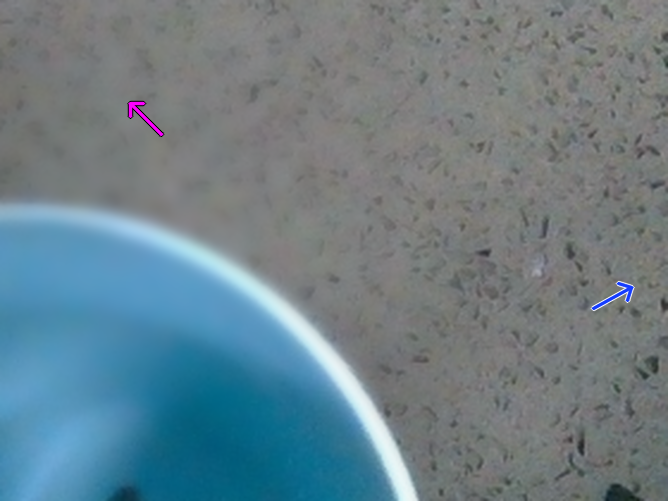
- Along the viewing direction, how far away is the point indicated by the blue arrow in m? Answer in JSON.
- {"answer_m": 0.174}
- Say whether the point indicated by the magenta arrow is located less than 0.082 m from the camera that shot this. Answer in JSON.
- {"answer": false}
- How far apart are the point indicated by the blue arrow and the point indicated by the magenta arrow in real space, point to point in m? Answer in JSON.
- {"answer_m": 0.101}
